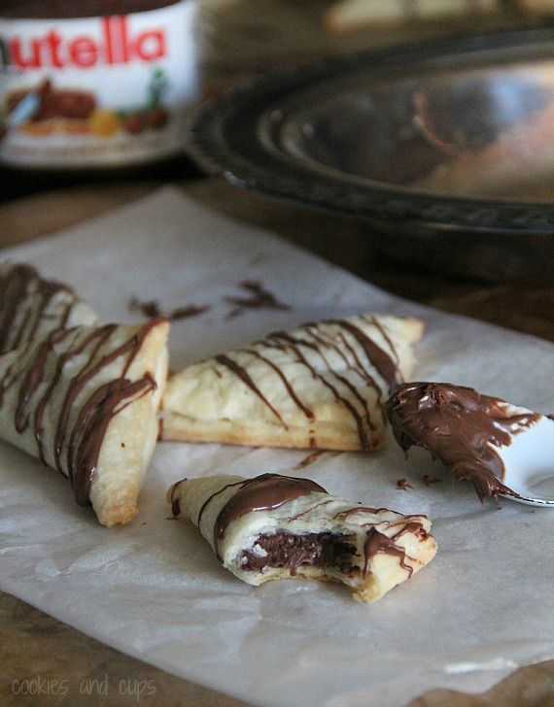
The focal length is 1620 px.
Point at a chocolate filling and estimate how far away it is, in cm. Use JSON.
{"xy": [301, 552], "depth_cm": 47.4}
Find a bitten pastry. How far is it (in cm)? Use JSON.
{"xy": [302, 532], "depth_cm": 47.5}
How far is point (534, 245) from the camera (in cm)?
59.0
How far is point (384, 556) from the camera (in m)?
0.461
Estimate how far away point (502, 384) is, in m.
0.572
